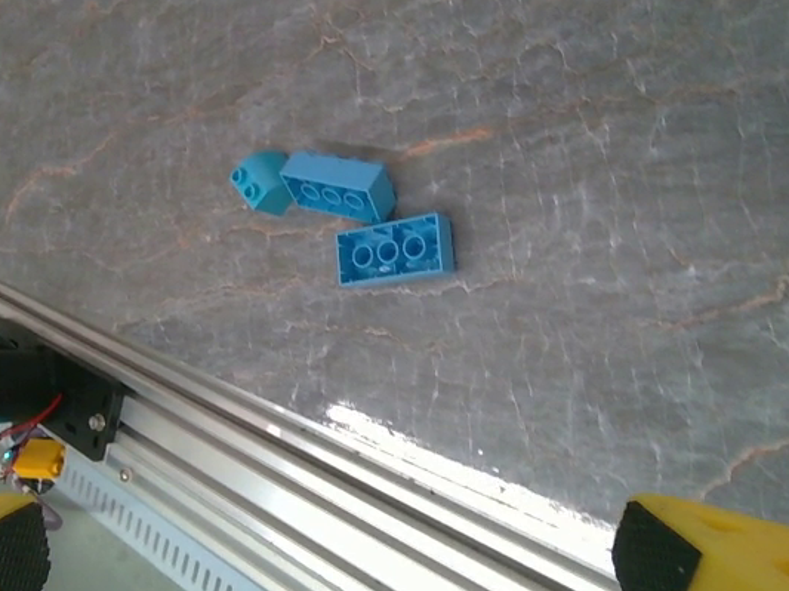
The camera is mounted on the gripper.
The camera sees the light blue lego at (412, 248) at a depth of 321 mm.
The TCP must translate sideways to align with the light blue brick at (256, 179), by 45 mm left.
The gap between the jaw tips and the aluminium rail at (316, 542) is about 298 mm.
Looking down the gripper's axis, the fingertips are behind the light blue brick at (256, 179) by 295 mm.
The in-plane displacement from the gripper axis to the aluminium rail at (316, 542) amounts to 8 mm left and 226 mm down.
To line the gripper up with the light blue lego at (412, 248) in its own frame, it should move 47 mm right and 41 mm down.
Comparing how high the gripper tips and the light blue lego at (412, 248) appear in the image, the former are lower.
